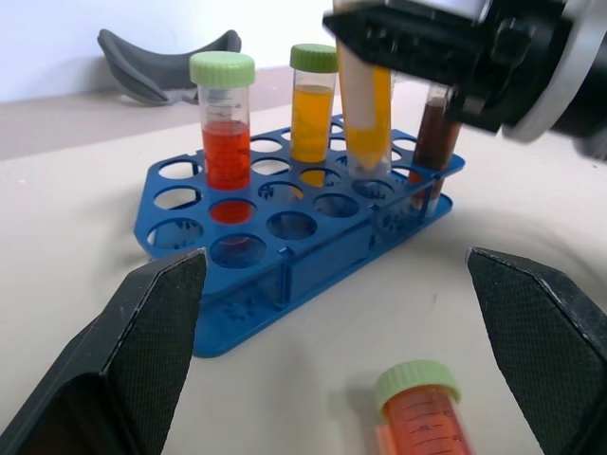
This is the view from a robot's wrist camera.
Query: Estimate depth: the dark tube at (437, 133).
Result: 10.6in
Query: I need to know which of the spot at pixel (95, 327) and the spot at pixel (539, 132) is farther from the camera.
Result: The spot at pixel (539, 132)
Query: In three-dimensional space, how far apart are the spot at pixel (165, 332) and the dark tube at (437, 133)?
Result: 9.8in
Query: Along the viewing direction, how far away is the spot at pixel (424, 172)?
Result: 11.0in
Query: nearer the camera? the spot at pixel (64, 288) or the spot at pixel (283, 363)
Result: The spot at pixel (283, 363)
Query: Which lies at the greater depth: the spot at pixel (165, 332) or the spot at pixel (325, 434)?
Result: The spot at pixel (325, 434)
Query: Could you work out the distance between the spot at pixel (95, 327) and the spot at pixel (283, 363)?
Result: 5.4in
